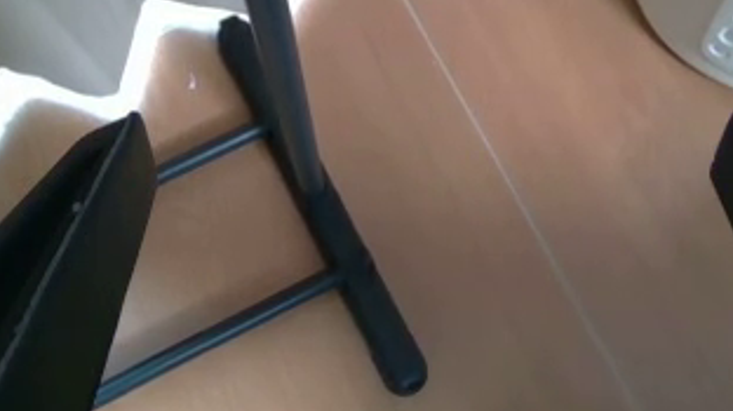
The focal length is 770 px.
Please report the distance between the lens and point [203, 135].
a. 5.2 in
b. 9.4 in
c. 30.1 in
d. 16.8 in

c. 30.1 in

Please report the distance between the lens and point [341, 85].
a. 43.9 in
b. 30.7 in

b. 30.7 in

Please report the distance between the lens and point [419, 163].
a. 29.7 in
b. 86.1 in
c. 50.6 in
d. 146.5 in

a. 29.7 in

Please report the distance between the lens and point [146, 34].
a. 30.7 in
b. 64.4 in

a. 30.7 in

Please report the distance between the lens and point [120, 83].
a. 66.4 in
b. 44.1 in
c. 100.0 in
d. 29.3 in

d. 29.3 in

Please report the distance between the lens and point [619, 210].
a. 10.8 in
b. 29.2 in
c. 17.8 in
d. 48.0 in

b. 29.2 in

